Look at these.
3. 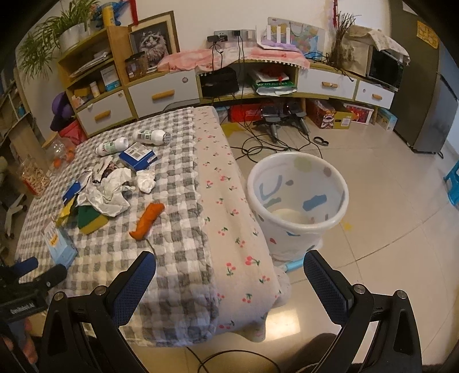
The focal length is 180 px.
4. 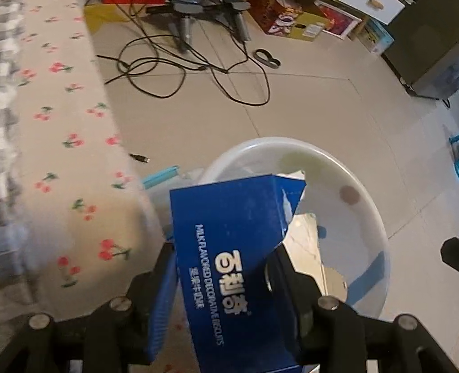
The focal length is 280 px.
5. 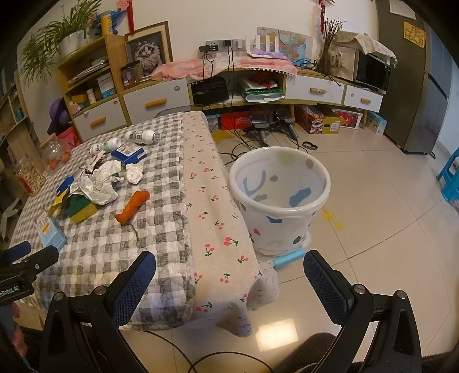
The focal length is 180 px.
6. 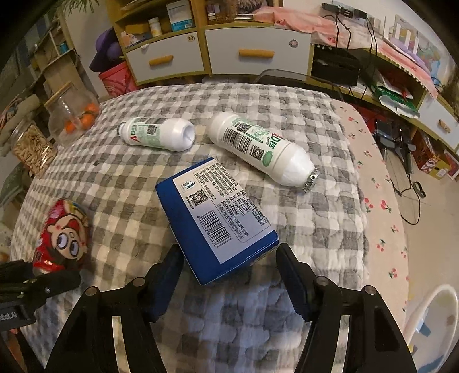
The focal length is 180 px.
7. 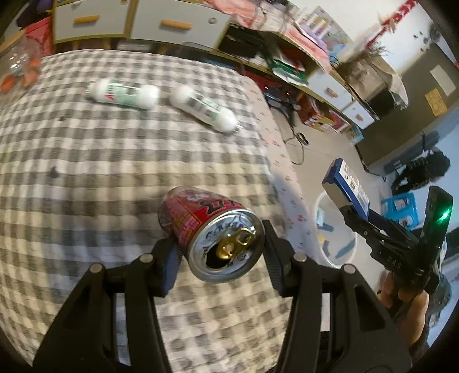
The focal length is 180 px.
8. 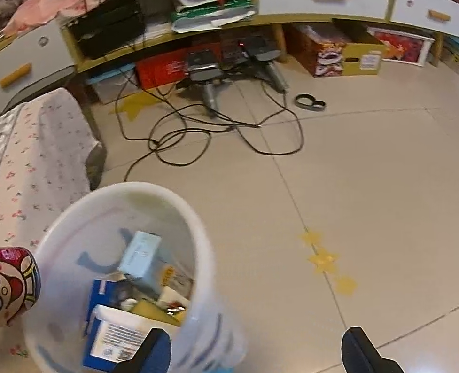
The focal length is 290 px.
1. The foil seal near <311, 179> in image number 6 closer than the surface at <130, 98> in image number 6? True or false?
True.
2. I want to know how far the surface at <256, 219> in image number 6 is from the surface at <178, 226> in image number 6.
0.051 metres.
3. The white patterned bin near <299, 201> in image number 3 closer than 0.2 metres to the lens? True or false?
False.
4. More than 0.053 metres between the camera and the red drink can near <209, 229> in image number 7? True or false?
True.
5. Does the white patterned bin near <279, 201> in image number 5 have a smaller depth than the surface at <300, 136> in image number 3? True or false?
True.
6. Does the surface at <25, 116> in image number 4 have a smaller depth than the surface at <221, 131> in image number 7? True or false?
True.
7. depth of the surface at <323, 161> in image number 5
0.820 metres.
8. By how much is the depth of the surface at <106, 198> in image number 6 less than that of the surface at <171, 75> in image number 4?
0.455 metres.
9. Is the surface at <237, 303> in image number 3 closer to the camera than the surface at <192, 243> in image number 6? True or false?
False.
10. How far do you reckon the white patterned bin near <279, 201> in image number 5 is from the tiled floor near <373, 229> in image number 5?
0.467 metres.
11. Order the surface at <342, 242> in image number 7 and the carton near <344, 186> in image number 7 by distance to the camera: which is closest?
The carton near <344, 186> in image number 7.
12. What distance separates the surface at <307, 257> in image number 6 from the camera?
0.122 metres.
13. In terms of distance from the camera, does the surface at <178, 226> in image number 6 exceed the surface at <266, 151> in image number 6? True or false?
False.
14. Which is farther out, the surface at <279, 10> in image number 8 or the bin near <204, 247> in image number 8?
The surface at <279, 10> in image number 8.
